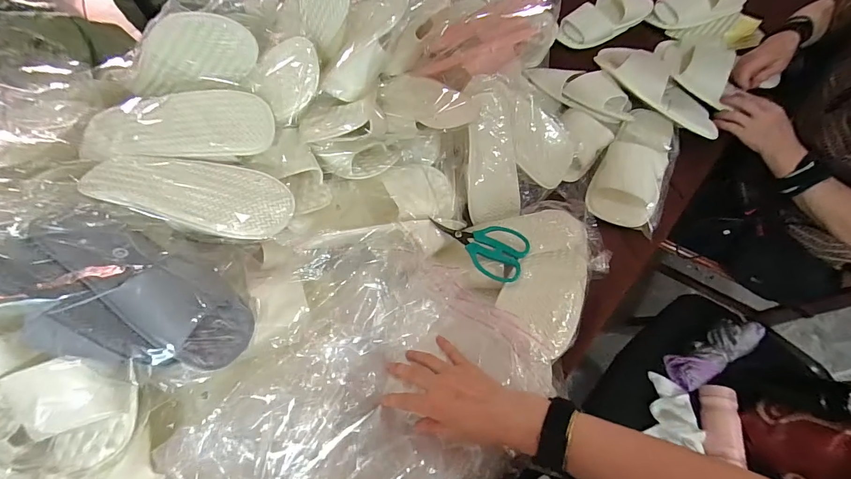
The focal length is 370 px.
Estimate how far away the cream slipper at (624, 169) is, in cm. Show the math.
Edge pixels: (659, 114), (610, 224)
Physical size parallel to the image plane ~ 21.8 cm
Size in the image = sqrt((659 - 610)**2 + (224 - 114)**2) = 120 px
Depth = focal length * physical size / size in the image = 370 * 21.8 / 120 = 67.2 cm
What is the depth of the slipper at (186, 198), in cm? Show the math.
Edge pixels: (85, 173), (293, 215)
Physical size parallel to the image plane ~ 25.1 cm
Size in the image = sqrt((293 - 85)**2 + (215 - 173)**2) = 212 px
Depth = focal length * physical size / size in the image = 370 * 25.1 / 212 = 43.8 cm
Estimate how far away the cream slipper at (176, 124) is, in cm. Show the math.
Edge pixels: (86, 126), (275, 126)
Physical size parallel to the image plane ~ 24.7 cm
Size in the image = 275 - 86 = 189 px
Depth = focal length * physical size / size in the image = 370 * 24.7 / 189 = 48.4 cm
